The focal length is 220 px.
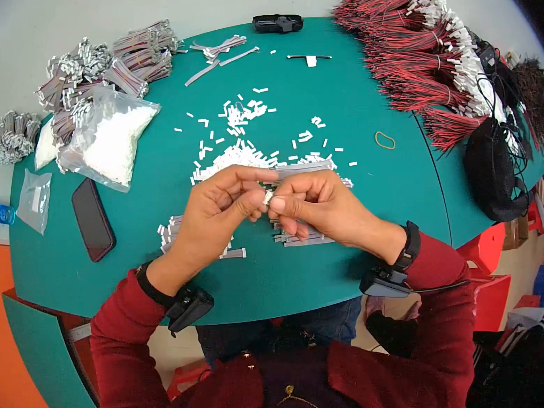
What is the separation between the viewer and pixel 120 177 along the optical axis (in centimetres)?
29.8

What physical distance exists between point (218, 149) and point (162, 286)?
21.5 centimetres

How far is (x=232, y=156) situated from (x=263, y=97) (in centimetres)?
12.2

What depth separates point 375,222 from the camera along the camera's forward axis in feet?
0.695

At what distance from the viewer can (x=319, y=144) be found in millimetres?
318

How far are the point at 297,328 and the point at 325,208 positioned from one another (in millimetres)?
353

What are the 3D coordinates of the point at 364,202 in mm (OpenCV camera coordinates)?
(143, -2, 309)

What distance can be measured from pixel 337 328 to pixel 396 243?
0.323 meters

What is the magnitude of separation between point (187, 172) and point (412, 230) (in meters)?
0.329

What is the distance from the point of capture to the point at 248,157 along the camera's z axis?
0.313 meters

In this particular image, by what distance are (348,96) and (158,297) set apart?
42.6 cm

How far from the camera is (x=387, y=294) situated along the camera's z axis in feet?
0.732

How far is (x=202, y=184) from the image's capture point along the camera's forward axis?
20.1 centimetres

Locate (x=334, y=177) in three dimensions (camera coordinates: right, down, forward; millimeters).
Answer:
(65, -27, 215)

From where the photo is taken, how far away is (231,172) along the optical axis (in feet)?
0.677

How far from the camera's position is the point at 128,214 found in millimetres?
301

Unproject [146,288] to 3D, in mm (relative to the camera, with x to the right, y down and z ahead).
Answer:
(-144, 102, 207)

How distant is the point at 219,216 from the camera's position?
7.99 inches
